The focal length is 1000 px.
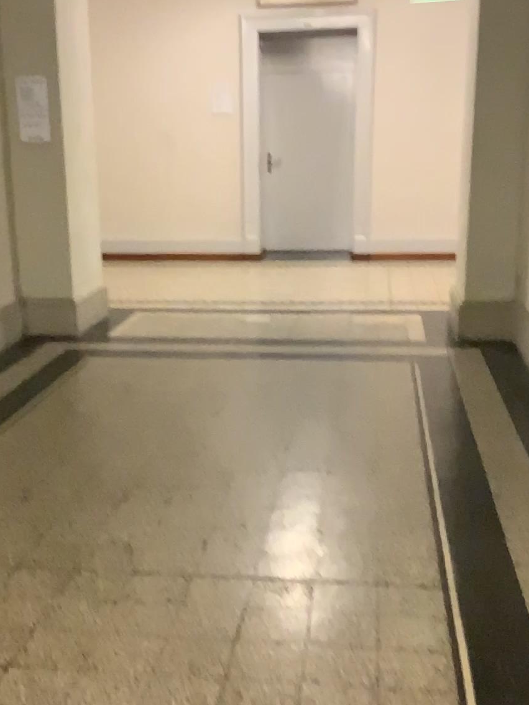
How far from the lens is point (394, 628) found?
9.51 ft

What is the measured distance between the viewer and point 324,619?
2.95 metres

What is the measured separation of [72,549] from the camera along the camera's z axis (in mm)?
3436

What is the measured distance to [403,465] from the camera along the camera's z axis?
4270 millimetres

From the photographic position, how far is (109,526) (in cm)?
364

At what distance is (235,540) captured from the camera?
3.52m

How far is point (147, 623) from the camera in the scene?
115 inches

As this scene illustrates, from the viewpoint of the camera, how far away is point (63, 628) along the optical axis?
2.89 m

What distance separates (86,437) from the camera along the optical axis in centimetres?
469
